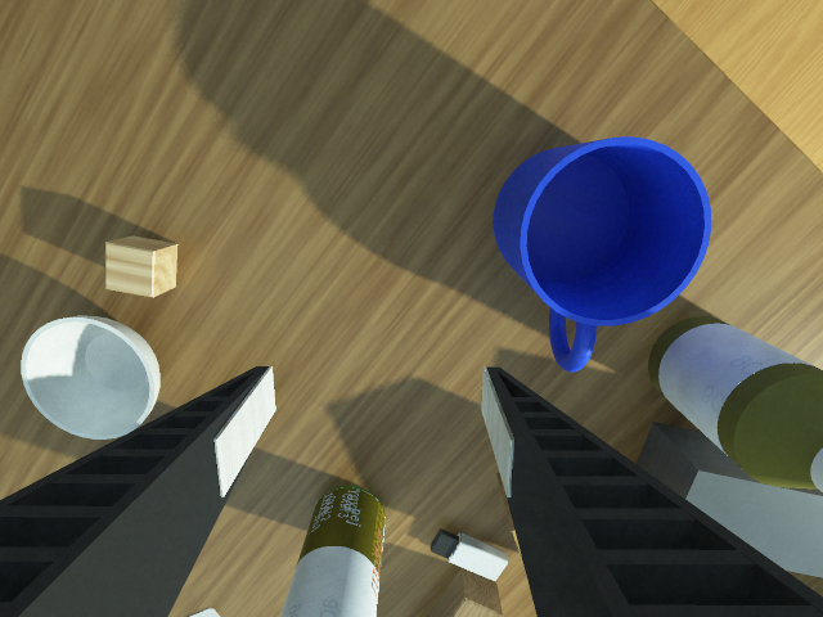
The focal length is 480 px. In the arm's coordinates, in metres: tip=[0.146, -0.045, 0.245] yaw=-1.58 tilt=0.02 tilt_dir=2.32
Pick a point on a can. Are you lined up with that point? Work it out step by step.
Can: at (340, 558)
Going straight down, the gripper lands at: (401, 270)
Error right in the picture ≈ -0.034 m
Error up in the picture ≈ -0.158 m
Picture right, in the arm's axes = (cos(yaw), sin(yaw)) = (cos(-1.58), sin(-1.58)) = (-0.009, -1.000)
Picture up, in the arm's axes = (-sin(yaw), cos(yaw)) = (1.000, -0.009)
Move = error right * picture right + error up * picture up = -0.034 * (-0.009, -1.000) + (-0.158) * (1.000, -0.009) = (-0.158, 0.035) m
New position = tip + move = (0.146, -0.045) + (-0.158, 0.035) = (-0.012, -0.010) m
Distance to move = sqrt((-0.158)^2 + 0.035^2) = 0.162 m
Lined up (within 0.02 m)? 0.162 >= 0.02, so no
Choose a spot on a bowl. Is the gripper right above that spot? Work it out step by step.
Bowl: at (90, 375)
Going straight down, the gripper lands at: (401, 270)
Error right in the picture ≈ -0.210 m
Error up in the picture ≈ -0.074 m
Picture right, in the arm's axes = (cos(yaw), sin(yaw)) = (cos(-1.58), sin(-1.58)) = (-0.009, -1.000)
Picture up, in the arm's axes = (-sin(yaw), cos(yaw)) = (1.000, -0.009)
Move = error right * picture right + error up * picture up = -0.210 * (-0.009, -1.000) + (-0.074) * (1.000, -0.009) = (-0.072, 0.211) m
New position = tip + move = (0.146, -0.045) + (-0.072, 0.211) = (0.074, 0.166) m
Distance to move = sqrt((-0.072)^2 + 0.211^2) = 0.223 m
Lined up (within 0.02 m)? 0.223 >= 0.02, so no
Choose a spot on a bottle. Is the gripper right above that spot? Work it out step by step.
Bottle: at (745, 399)
Going straight down, the gripper lands at: (401, 270)
Error right in the picture ≈ 0.168 m
Error up in the picture ≈ -0.043 m
Picture right, in the arm's axes = (cos(yaw), sin(yaw)) = (cos(-1.58), sin(-1.58)) = (-0.009, -1.000)
Picture up, in the arm's axes = (-sin(yaw), cos(yaw)) = (1.000, -0.009)
Move = error right * picture right + error up * picture up = 0.168 * (-0.009, -1.000) + (-0.043) * (1.000, -0.009) = (-0.045, -0.168) m
New position = tip + move = (0.146, -0.045) + (-0.045, -0.168) = (0.101, -0.213) m
Distance to move = sqrt((-0.045)^2 + (-0.168)^2) = 0.174 m
Lined up (within 0.02 m)? 0.174 >= 0.02, so no
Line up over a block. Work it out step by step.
Block: at (140, 266)
Going straight down, the gripper lands at: (401, 270)
Error right in the picture ≈ -0.150 m
Error up in the picture ≈ 0.007 m
Picture right, in the arm's axes = (cos(yaw), sin(yaw)) = (cos(-1.58), sin(-1.58)) = (-0.009, -1.000)
Picture up, in the arm's axes = (-sin(yaw), cos(yaw)) = (1.000, -0.009)
Move = error right * picture right + error up * picture up = -0.150 * (-0.009, -1.000) + 0.007 * (1.000, -0.009) = (0.008, 0.150) m
New position = tip + move = (0.146, -0.045) + (0.008, 0.150) = (0.154, 0.105) m
Distance to move = sqrt(0.008^2 + 0.150^2) = 0.150 m
Lined up before moving (within 0.02 m)? 0.150 >= 0.02, so no
